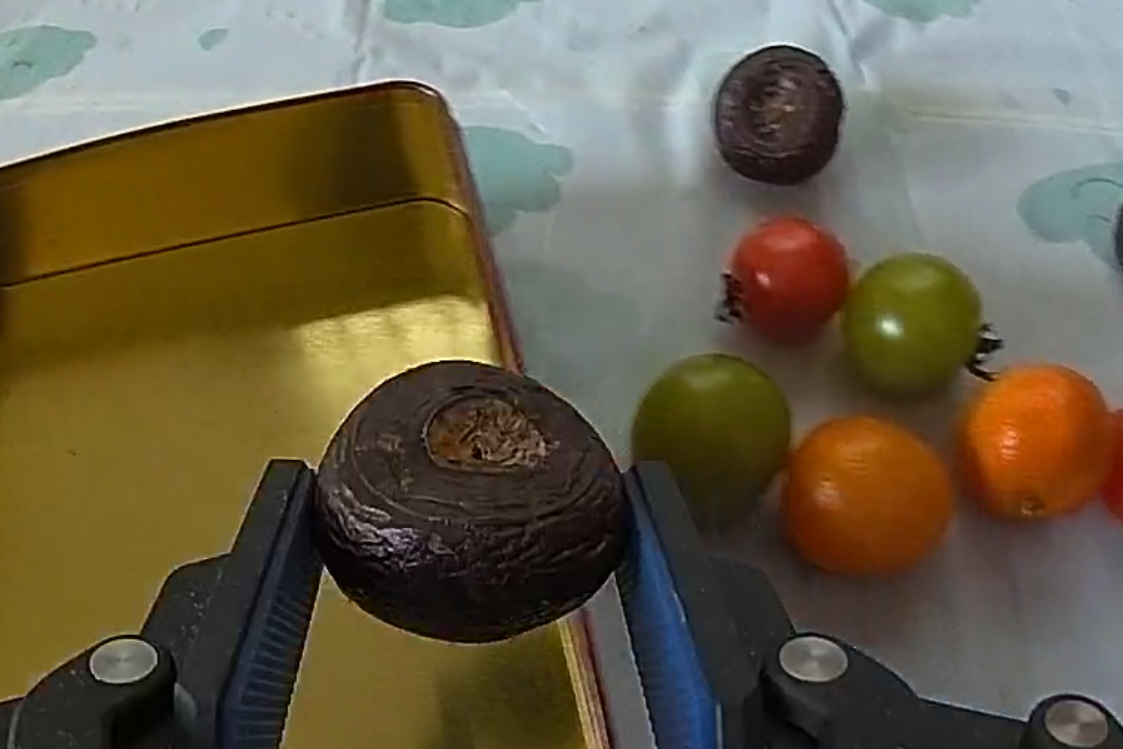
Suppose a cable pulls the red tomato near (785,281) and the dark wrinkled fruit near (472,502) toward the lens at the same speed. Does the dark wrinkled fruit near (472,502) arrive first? Yes
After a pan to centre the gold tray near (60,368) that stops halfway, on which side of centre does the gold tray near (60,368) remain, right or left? Left
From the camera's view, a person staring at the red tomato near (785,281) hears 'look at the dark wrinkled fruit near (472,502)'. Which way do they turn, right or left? Left
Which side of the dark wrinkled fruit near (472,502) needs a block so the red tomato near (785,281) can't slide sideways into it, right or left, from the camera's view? Right
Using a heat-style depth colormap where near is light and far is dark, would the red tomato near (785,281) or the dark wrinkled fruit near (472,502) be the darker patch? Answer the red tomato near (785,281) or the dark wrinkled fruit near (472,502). The red tomato
